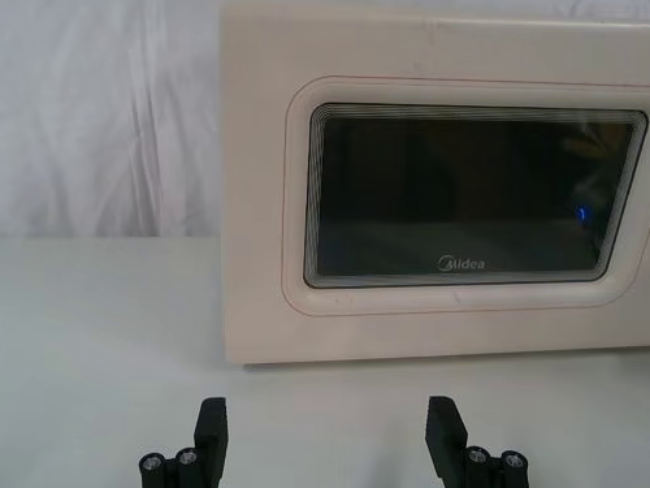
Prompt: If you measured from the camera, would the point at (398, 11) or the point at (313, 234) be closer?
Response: The point at (398, 11), I think.

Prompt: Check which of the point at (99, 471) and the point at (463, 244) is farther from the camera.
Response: The point at (463, 244) is the farther one.

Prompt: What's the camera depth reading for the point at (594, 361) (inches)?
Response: Depth: 16.6 inches.

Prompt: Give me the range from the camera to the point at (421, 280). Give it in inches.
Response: About 14.8 inches from the camera.

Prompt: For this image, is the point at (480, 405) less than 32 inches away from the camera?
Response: Yes

